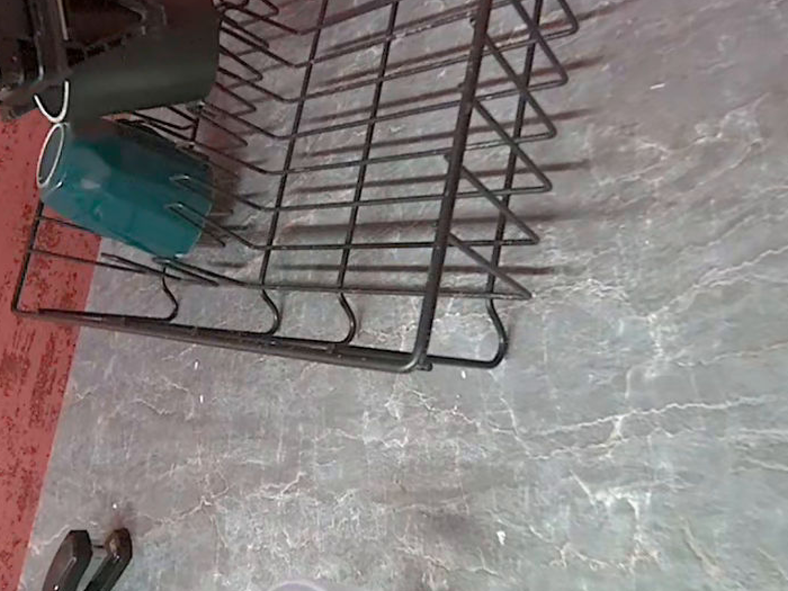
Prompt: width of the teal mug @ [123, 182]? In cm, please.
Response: 7.8 cm

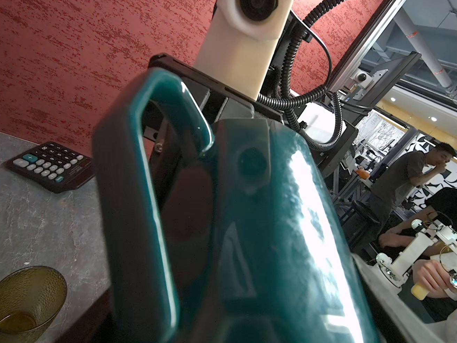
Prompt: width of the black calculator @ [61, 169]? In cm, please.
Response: 14.2 cm

